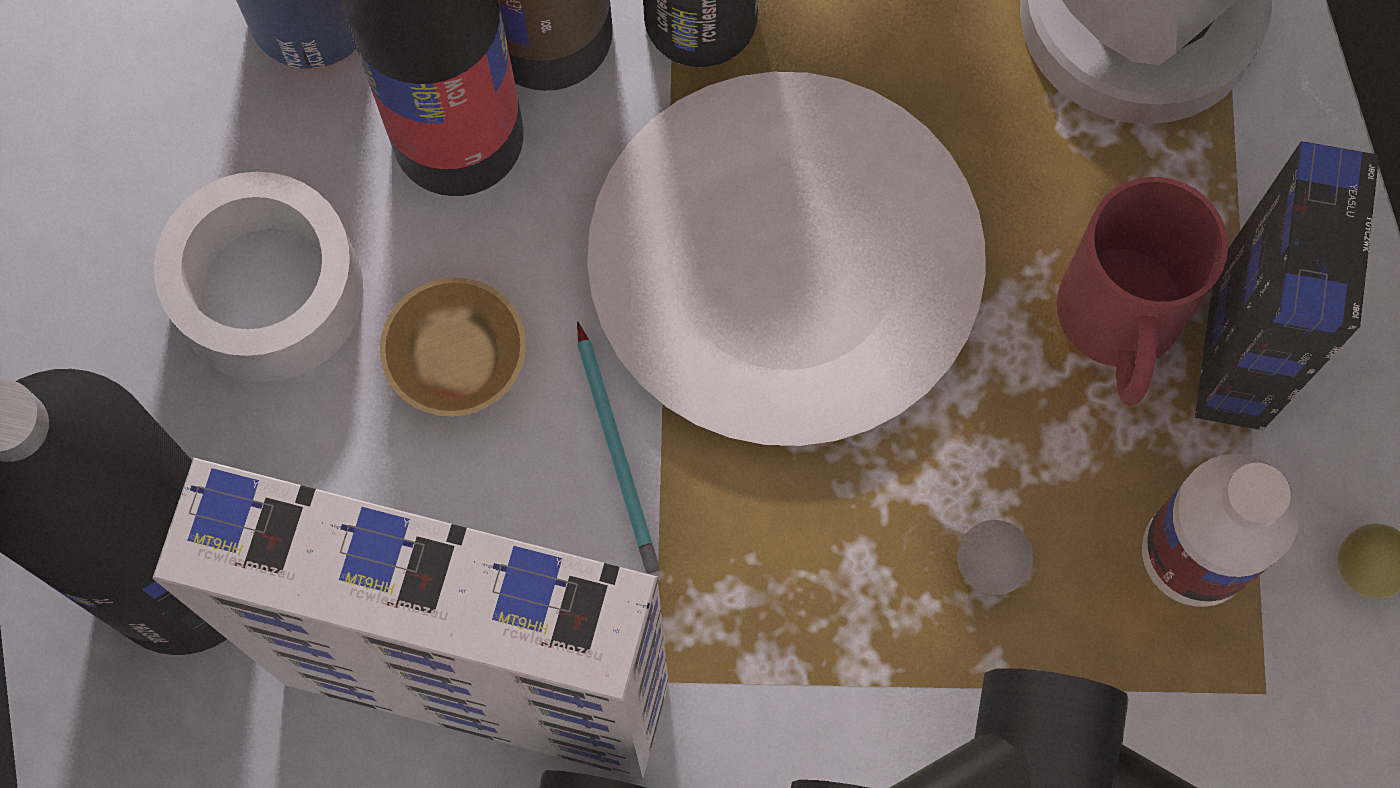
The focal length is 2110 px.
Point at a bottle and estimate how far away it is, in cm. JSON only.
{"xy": [95, 502], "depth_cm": 89.3}
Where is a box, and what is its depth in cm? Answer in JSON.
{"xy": [423, 616], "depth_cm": 85.1}
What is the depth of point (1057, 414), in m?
1.17
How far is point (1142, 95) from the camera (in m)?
1.18
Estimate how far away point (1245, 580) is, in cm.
107.3
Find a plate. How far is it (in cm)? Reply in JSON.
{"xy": [786, 258], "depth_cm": 118.9}
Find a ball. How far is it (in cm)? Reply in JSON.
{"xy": [995, 557], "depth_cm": 110.4}
